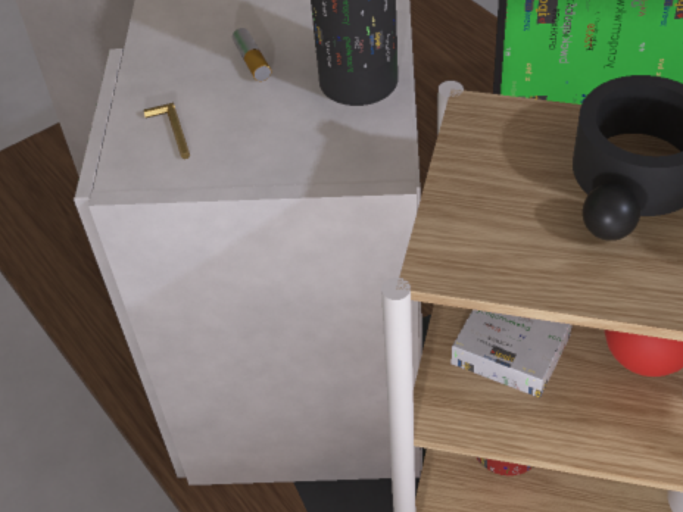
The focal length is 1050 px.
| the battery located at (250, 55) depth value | 1020 millimeters |
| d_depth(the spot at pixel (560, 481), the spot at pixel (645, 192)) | 311 millimeters |
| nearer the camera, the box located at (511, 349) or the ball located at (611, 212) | the ball |
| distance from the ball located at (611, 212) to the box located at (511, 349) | 211 millimeters |
